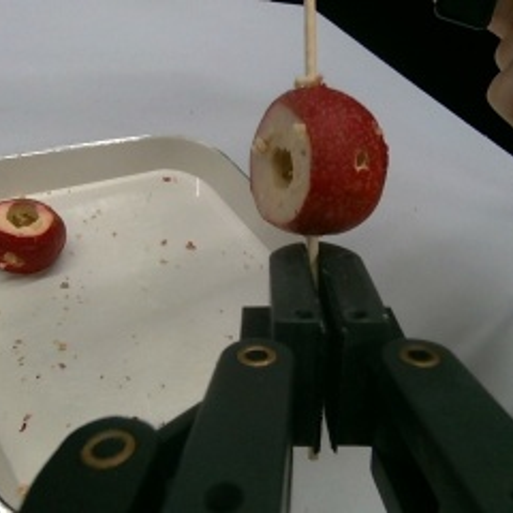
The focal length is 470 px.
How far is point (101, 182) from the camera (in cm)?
22.4
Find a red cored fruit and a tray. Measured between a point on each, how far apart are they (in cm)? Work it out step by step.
Red cored fruit: pixel (22, 234), depth ≈ 16.5 cm
Tray: pixel (82, 343), depth ≈ 16.3 cm
Difference in the image plane ≈ 4.4 cm
Depth difference = 16.5 − 16.3 = 0.2 cm
Straight-line distance = √(difference in the image plane² + depth difference²) = √(4.4² + 0.2²) = 4.4 cm
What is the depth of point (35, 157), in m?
0.199
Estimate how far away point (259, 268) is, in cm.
22.0
